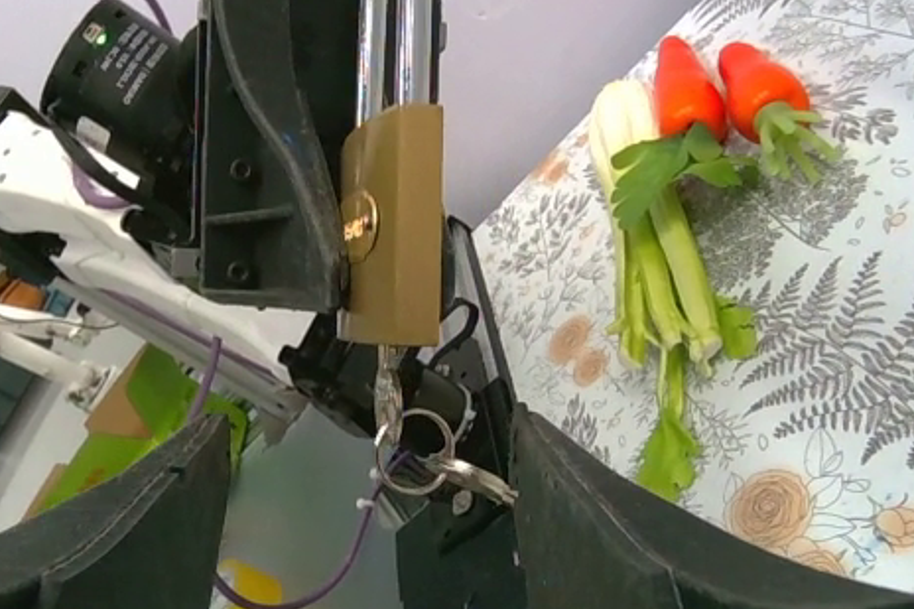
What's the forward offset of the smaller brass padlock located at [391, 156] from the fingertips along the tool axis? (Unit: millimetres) 37 mm
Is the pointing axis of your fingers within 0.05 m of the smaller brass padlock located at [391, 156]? yep
